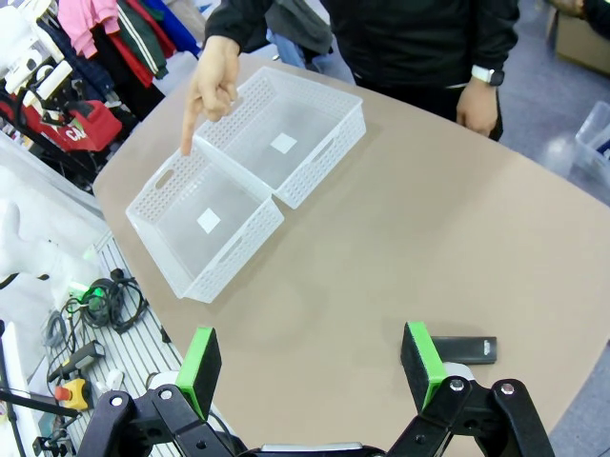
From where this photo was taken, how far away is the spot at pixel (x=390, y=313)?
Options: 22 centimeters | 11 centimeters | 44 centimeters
44 centimeters

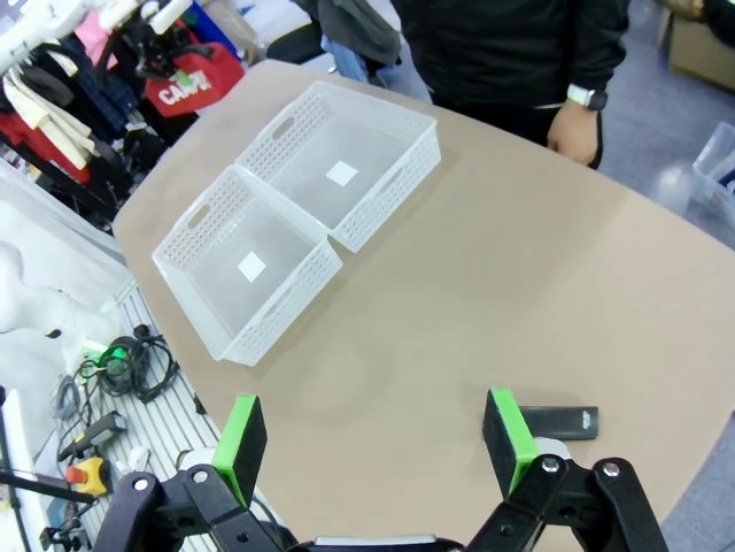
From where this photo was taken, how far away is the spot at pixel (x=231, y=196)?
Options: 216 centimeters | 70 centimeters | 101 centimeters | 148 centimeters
70 centimeters

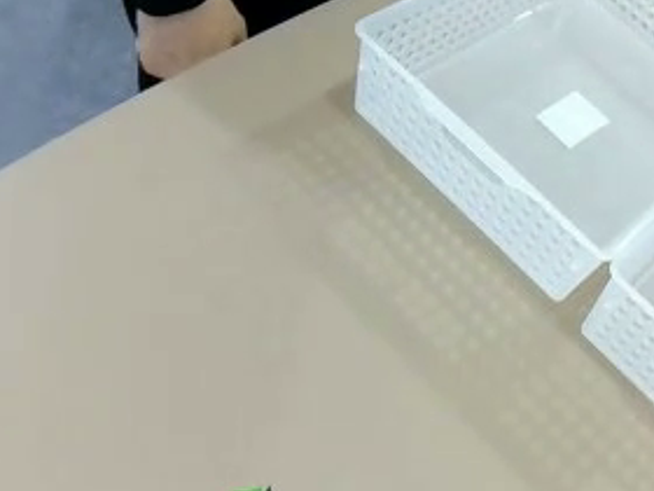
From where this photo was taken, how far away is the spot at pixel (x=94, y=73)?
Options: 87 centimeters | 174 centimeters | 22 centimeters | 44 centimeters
174 centimeters

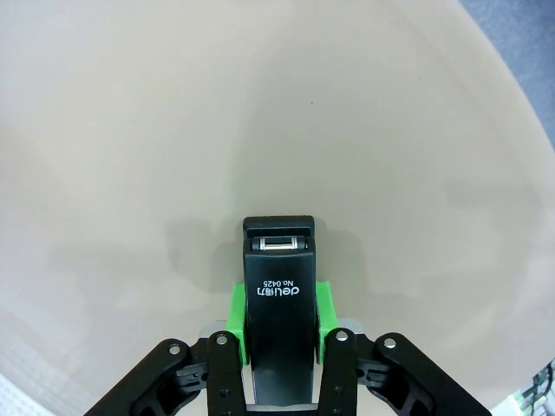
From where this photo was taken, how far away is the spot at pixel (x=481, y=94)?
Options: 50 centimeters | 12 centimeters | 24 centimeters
12 centimeters

